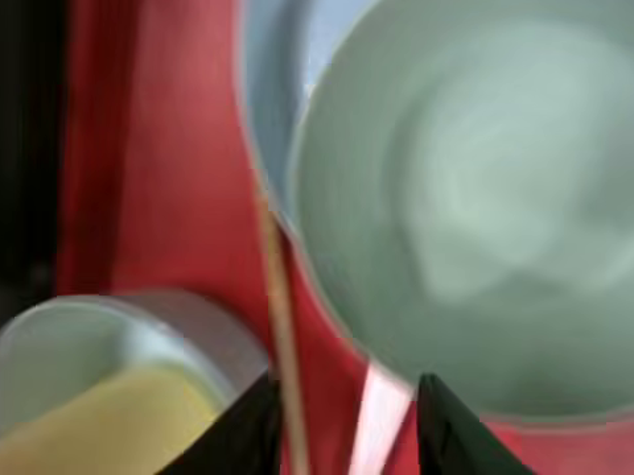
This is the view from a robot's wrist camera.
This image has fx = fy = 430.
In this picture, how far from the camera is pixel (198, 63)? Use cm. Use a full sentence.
From where the picture was taken, pixel (198, 63) is about 15.8 centimeters away.

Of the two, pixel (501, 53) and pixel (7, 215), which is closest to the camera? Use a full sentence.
Between pixel (501, 53) and pixel (7, 215), the lens is nearest to pixel (501, 53).

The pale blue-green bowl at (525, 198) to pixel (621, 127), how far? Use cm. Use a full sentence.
In the real scene, the pale blue-green bowl at (525, 198) and pixel (621, 127) are separated by 3.4 centimeters, point to point.

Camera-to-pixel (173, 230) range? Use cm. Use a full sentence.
Along the camera's viewing axis, pixel (173, 230) is 17.9 centimeters out.

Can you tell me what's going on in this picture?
It's a blurry close-up of pale dishes and a cup-like container holding something yellow on a red surface, along with a thin brown stick and a whitish strip, with the dark tips of a gripper at the bottom edge.

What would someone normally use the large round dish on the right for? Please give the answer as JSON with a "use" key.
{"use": "holding or serving food"}

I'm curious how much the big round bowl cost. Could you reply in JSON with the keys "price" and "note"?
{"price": null, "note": "The photo doesn't show what the bowl cost, so I can't tell."}

